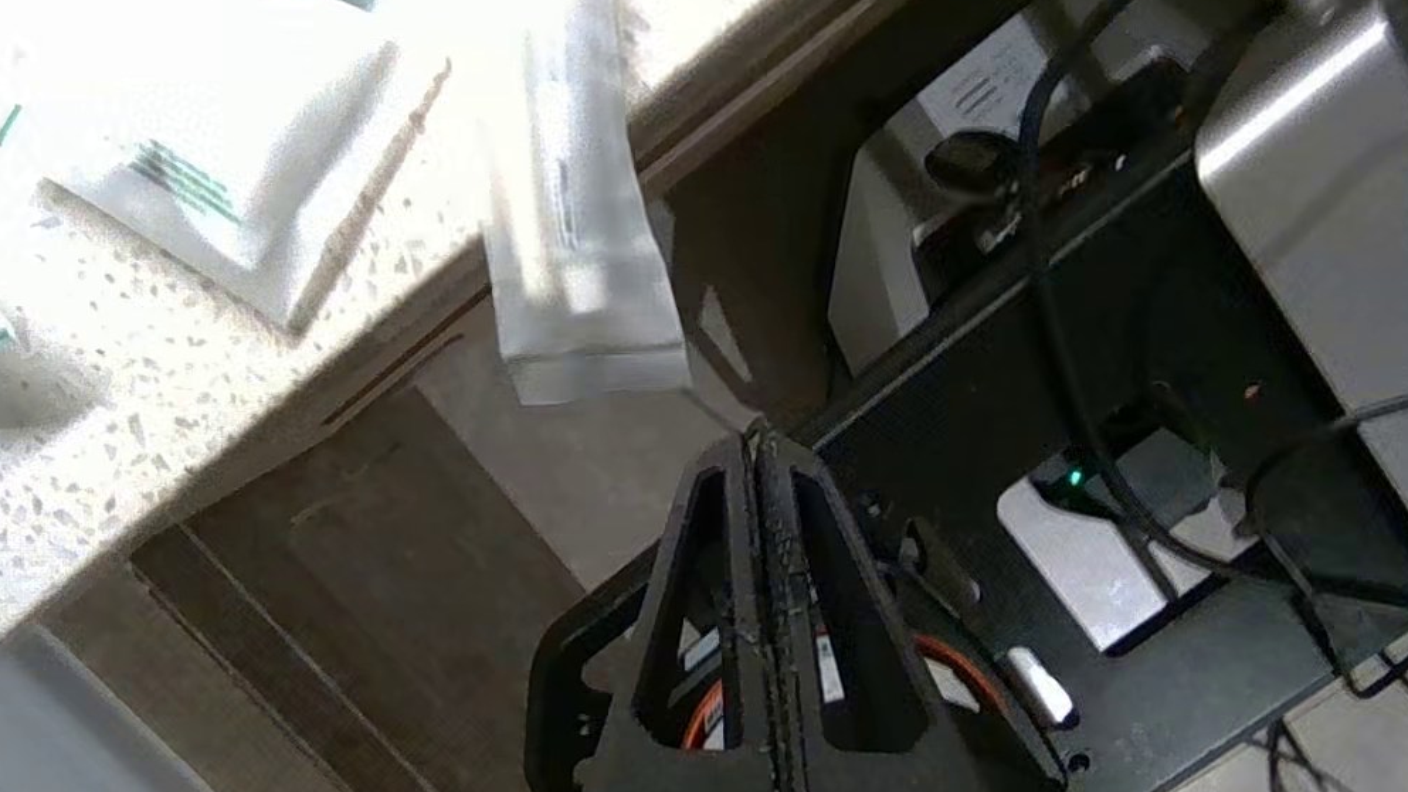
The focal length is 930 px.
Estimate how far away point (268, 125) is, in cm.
19.8
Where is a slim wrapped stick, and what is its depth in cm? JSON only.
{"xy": [577, 233], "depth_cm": 19.8}
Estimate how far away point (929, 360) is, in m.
0.24
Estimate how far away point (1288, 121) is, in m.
0.21
